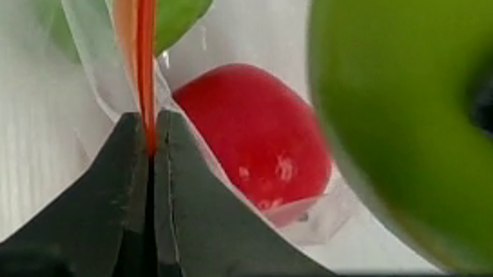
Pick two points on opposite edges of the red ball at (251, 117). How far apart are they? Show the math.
Physical span ~ 6.7 cm
Opposite edges: (218, 67), (306, 198)
Span in the image = sqrt((306 - 218)**2 + (198 - 67)**2) = 158 px
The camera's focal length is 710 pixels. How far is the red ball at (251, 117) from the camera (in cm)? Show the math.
Depth = focal length * physical span / span in the image = 710 * 6.7 / 158 = 30.1 cm
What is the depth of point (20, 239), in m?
0.083
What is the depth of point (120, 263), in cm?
7.6
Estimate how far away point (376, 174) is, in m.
0.094
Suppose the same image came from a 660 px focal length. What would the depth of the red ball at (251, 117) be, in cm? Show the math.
Depth = focal length * physical span / span in the image = 660 * 6.7 / 158 = 28.0 cm
